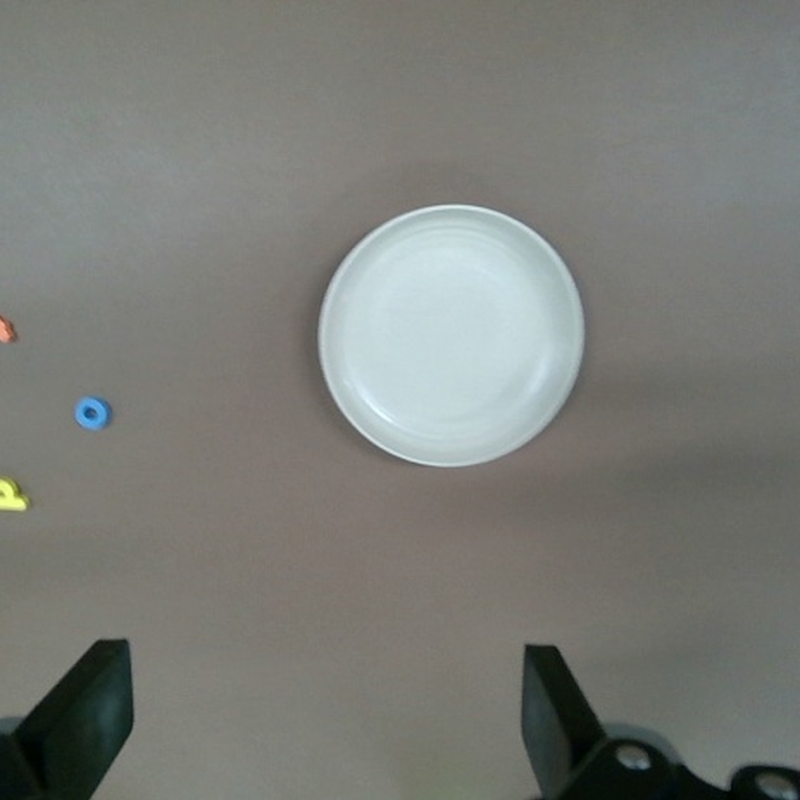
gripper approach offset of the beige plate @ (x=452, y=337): 37 cm
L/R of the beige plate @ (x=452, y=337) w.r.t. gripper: right
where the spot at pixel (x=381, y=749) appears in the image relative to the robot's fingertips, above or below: below
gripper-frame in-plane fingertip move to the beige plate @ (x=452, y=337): 7 cm to the right, then 8 cm up
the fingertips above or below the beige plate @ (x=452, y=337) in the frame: below
